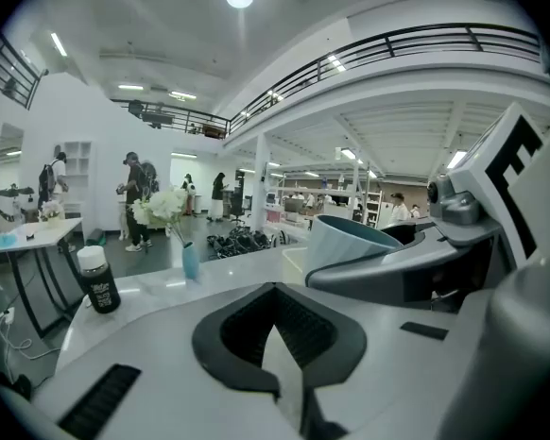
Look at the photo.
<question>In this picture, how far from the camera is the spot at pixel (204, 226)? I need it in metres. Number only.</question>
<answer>3.60</answer>
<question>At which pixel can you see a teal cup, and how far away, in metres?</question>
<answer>(348, 243), 0.09 m</answer>
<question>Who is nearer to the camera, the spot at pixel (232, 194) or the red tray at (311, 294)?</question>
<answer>not in the image</answer>
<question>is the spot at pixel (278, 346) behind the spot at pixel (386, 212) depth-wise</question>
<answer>nope</answer>
